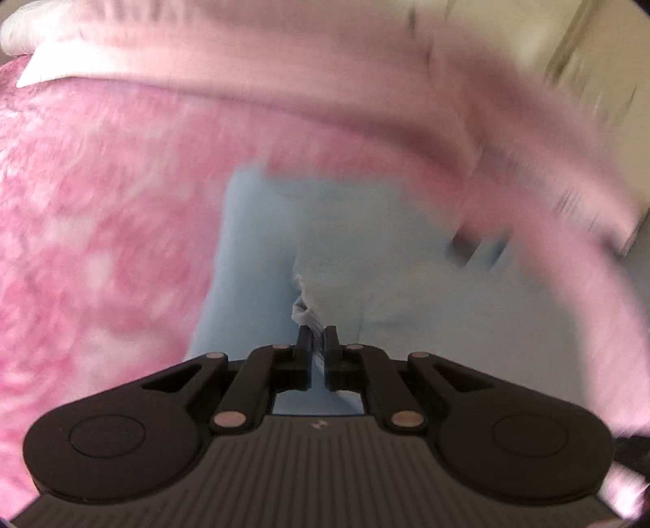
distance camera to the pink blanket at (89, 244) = 16 cm
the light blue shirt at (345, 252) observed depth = 23 cm
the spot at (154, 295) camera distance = 17 cm
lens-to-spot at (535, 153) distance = 41 cm
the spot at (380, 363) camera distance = 9 cm
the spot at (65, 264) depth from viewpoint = 15 cm
